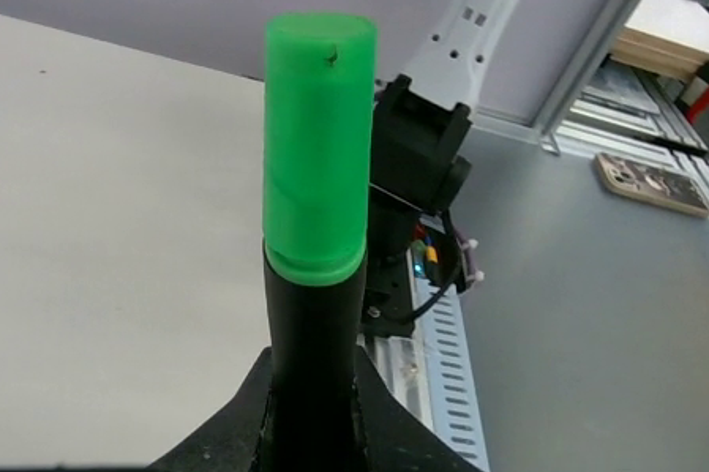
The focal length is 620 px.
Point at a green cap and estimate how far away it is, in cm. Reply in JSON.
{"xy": [319, 52], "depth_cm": 7.4}
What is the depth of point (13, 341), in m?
0.395
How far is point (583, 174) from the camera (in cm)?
76.0
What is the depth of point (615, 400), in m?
0.511
